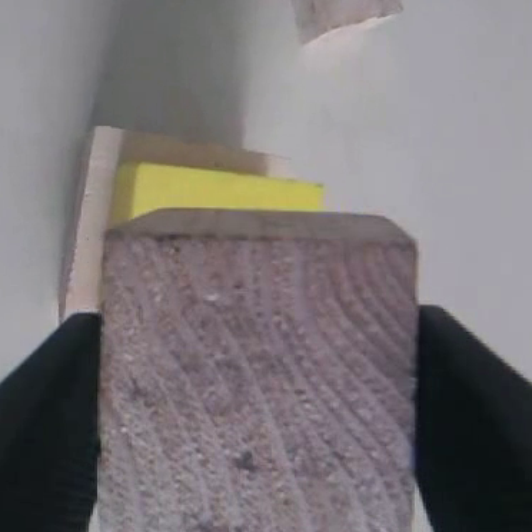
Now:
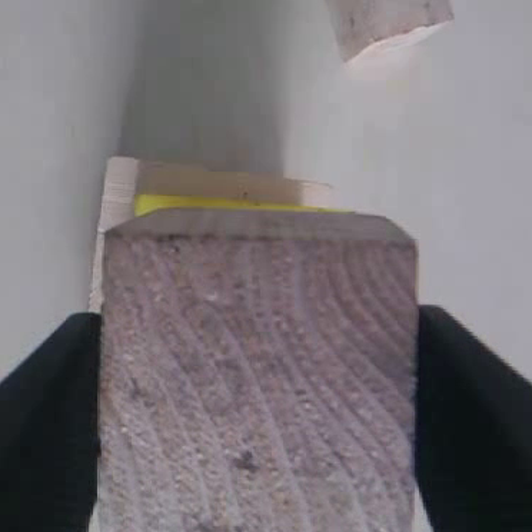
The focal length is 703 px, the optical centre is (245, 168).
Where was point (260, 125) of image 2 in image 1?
[225, 100]
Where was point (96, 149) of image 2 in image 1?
[70, 117]
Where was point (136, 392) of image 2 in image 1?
moved
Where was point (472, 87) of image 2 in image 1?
[416, 74]
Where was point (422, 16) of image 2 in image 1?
[375, 7]
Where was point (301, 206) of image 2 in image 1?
[266, 176]
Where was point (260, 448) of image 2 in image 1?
moved
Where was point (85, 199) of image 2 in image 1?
[59, 163]
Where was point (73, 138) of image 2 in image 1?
[49, 105]
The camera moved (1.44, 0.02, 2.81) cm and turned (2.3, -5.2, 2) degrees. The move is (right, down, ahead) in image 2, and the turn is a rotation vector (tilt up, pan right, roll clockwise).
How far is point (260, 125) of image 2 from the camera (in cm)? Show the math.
Match in image 1: (225, 100)
Lens distortion: small
Corrected for the turn = (225, 100) rotated by (-2.3, 5.2, -2) degrees = (287, 128)
Parallax in x = 287 − 260 = 27 px
Pixels from centre = 287 − 245 = 42 px
Depth = (focal length × move right − pixels from centre × move ahead) ÷ parallax = (703 × 1.44 − 42 × 2.81) ÷ 27 = (1012.32 − 118.02) ÷ 27 = 894.3 ÷ 27 = 33.1 cm
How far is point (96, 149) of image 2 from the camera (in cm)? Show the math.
Match in image 1: (70, 117)
Lens distortion: small
Corrected for the turn = (70, 117) rotated by (-2.3, 5.2, -2) degrees = (136, 151)
Parallax in x = 136 − 96 = 40 px
Pixels from centre = 136 − 245 = -109 px
Depth = (focal length × move right − pixels from centre × move ahead) ÷ parallax = (703 × 1.44 − (-109) × 2.81) ÷ 40 = (1012.32 − (-306.29)) ÷ 40 = 1318.61 ÷ 40 = 33.0 cm
